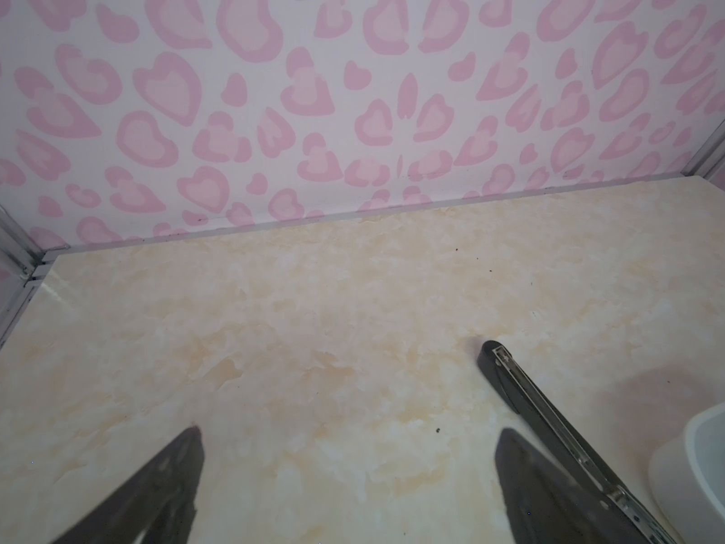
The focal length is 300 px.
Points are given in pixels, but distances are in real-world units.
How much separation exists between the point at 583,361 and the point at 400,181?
340 millimetres

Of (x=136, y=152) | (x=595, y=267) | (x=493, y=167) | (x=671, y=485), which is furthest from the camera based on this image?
(x=493, y=167)

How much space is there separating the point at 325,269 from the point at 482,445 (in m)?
0.266

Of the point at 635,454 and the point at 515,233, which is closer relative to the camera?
the point at 635,454

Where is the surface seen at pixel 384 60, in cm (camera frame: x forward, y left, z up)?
(39.0, -2.6, 25.2)

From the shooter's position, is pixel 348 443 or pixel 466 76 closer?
pixel 348 443

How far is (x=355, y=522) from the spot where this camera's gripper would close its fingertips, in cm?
21.6

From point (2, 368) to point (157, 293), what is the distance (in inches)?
6.64

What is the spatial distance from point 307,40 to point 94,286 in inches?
16.19

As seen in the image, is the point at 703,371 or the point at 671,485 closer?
the point at 671,485

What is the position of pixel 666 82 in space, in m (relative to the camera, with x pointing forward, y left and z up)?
(0.496, -0.467, 0.273)

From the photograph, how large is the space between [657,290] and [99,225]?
0.803 meters

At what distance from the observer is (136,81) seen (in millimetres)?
344

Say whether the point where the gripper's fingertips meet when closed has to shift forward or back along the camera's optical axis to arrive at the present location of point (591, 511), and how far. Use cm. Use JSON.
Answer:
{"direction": "back", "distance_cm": 2.9}

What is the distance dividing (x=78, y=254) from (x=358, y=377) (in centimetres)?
45.6

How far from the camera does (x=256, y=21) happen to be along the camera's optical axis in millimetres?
334

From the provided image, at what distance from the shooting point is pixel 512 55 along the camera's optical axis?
1.375 ft

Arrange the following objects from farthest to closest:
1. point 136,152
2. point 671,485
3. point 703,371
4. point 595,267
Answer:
1. point 595,267
2. point 136,152
3. point 703,371
4. point 671,485

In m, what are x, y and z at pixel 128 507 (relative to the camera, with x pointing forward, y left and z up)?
(0.062, 0.050, -0.047)

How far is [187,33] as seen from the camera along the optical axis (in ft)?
1.071

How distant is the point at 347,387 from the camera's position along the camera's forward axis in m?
0.324

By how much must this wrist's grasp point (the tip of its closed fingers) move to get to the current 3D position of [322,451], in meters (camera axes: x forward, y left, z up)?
(0.192, 0.033, -0.108)

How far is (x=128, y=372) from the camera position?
32.6 centimetres

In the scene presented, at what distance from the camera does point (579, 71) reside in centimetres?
45.4

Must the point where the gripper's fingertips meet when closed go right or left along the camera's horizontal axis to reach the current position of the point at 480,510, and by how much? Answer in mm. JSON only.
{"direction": "right", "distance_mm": 105}

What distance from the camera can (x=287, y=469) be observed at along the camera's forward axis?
275 millimetres

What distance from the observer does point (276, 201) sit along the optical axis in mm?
491
